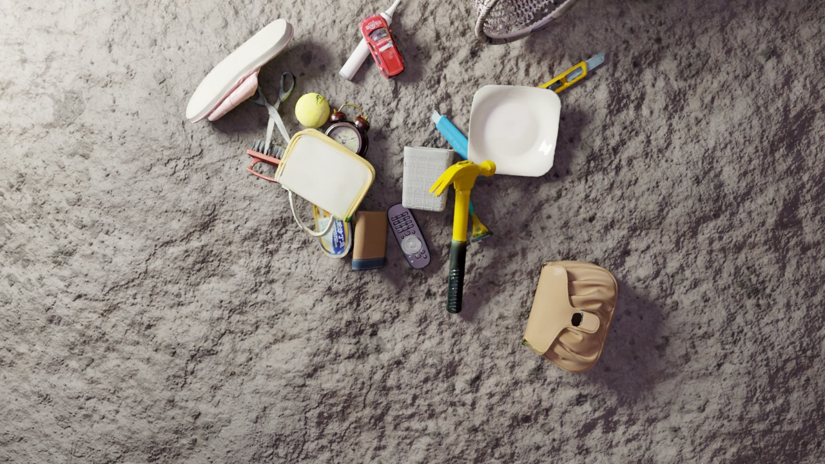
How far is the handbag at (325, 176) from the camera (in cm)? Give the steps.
Edges: (347, 148), (299, 226)
Real size across the line of sight ≈ 17.1 cm
Apparent size = √((347 − 299)² + (226 − 148)²) = 92 px
Focal length ≈ 590 px
Depth = focal length × real size / apparent size = 590 × 17.1 / 92 = 109.7 cm
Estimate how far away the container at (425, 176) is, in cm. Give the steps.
Edges: (427, 147), (427, 211)
Real size across the line of sight ≈ 12.0 cm
Apparent size = 211 − 147 = 64 px
Depth = focal length × real size / apparent size = 590 × 12.0 / 64 = 110.6 cm
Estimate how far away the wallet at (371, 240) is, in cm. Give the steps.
Edges: (372, 211), (368, 269)
Real size across the line of sight ≈ 11.3 cm
Apparent size = √((372 − 368)² + (269 − 211)²) = 58 px
Depth = focal length × real size / apparent size = 590 × 11.3 / 58 = 114.9 cm
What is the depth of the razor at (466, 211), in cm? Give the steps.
Edges: (455, 181), (454, 240)
Real size across the line of sight ≈ 11.2 cm
Apparent size = √((455 − 454)² + (240 − 181)²) = 59 px
Depth = focal length × real size / apparent size = 590 × 11.2 / 59 = 112.0 cm
